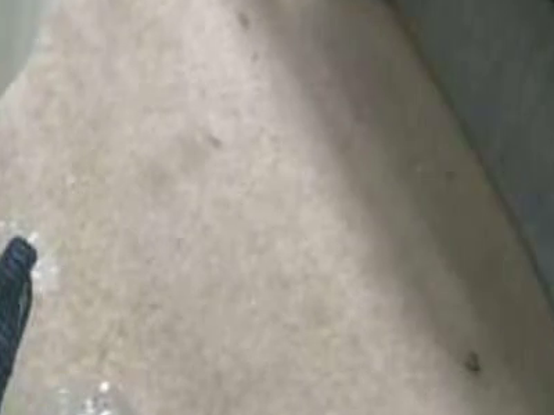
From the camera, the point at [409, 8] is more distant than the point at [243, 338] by 15 inches.
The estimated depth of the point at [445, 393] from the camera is 19 inches.
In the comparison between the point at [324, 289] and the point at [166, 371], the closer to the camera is the point at [166, 371].
